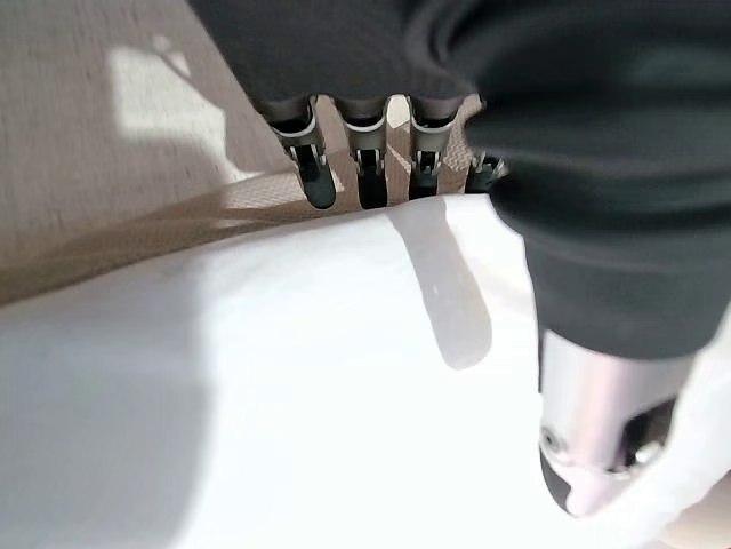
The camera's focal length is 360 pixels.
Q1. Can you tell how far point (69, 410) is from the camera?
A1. 128 millimetres

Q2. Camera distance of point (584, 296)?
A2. 69 millimetres

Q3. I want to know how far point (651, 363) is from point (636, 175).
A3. 43 millimetres

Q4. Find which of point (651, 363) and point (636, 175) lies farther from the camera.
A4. Point (651, 363)

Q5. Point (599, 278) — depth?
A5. 65 millimetres

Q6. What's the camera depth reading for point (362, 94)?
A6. 85 millimetres

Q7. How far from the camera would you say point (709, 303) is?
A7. 62 millimetres

